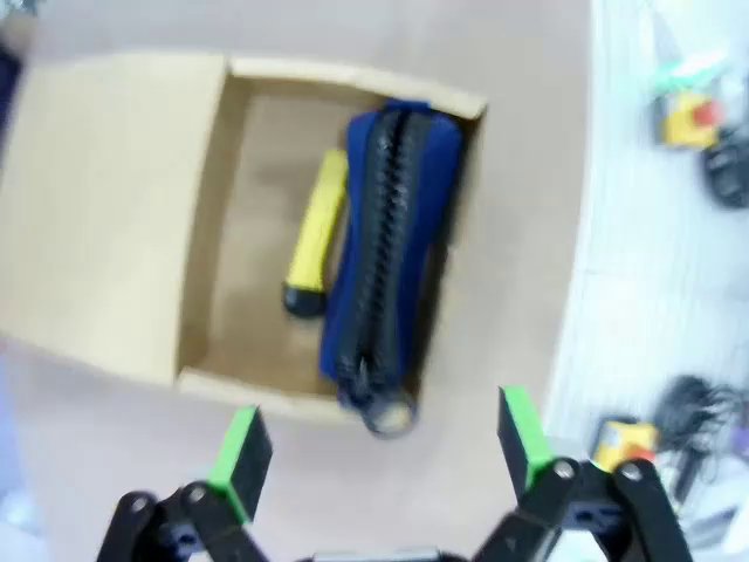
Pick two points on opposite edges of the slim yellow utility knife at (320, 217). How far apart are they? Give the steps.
True size ≈ 14.4 cm
Edge pixels: (300, 316), (334, 149)
Apparent size = sqrt((334 - 300)^2 + (316 - 149)^2) = 170 px
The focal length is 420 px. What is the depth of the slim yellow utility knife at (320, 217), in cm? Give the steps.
Distance = focal length * true size / apparent size = 420 * 14.4 / 170 = 35.6 cm
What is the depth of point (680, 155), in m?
0.514
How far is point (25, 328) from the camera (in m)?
0.268
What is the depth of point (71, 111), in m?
0.251
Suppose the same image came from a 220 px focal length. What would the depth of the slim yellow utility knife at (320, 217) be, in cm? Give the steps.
Distance = focal length * true size / apparent size = 220 * 14.4 / 170 = 18.6 cm
